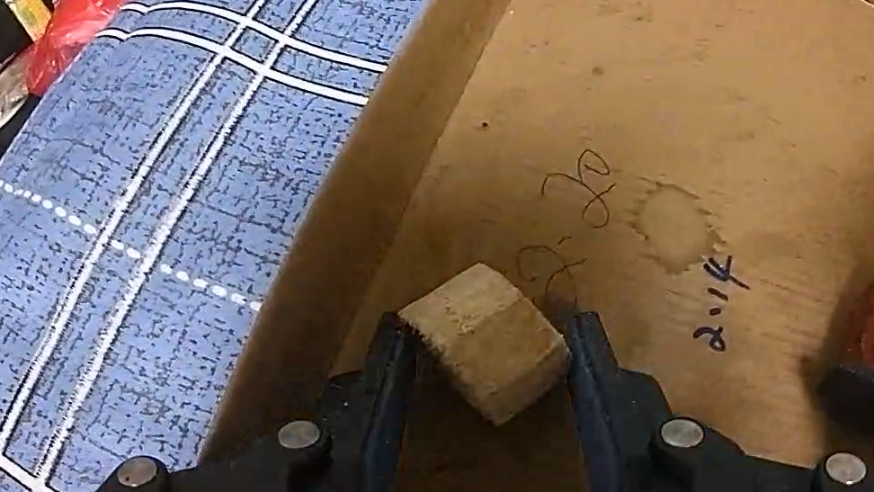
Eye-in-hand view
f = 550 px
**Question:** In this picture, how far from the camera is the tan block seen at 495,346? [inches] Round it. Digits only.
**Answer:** 4

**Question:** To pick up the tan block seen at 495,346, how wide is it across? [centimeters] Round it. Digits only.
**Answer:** 2

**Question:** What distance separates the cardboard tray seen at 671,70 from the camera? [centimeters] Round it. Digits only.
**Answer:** 18

